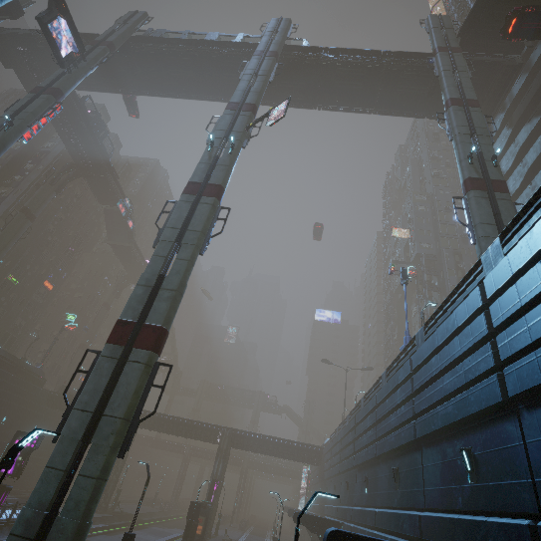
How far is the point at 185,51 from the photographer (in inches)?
1334

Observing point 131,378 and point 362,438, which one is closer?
point 131,378

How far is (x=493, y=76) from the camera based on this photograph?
30581 millimetres

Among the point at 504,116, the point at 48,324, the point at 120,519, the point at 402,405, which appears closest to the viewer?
the point at 402,405

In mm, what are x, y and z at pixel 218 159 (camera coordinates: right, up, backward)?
(-3166, 6651, -19765)

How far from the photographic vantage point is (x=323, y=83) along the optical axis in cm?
3383

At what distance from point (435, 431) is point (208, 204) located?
1437 cm

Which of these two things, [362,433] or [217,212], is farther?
[362,433]

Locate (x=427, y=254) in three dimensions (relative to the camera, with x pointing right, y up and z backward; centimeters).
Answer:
(2506, 238, -5128)

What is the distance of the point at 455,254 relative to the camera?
161 feet

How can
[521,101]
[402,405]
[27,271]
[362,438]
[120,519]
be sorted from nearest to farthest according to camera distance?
[402,405] → [362,438] → [521,101] → [120,519] → [27,271]

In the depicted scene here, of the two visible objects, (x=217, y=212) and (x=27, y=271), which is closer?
(x=217, y=212)

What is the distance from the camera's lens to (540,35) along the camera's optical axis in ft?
72.9

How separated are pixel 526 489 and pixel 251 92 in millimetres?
26295

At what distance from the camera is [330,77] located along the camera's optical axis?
33284 mm

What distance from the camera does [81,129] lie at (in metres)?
43.8

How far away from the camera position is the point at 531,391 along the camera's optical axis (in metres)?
6.93

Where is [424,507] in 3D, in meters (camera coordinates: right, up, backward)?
(5.58, -8.60, -11.11)

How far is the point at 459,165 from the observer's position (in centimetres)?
1953

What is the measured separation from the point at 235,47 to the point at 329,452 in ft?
144

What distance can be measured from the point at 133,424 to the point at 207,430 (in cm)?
3492

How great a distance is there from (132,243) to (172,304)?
162 feet

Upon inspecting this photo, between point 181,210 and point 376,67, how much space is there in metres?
26.6
